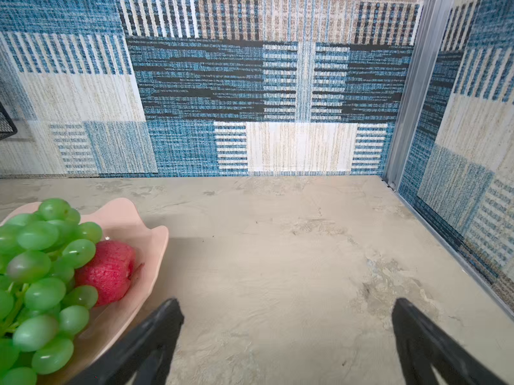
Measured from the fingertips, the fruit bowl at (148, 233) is twenty-two centimetres away.
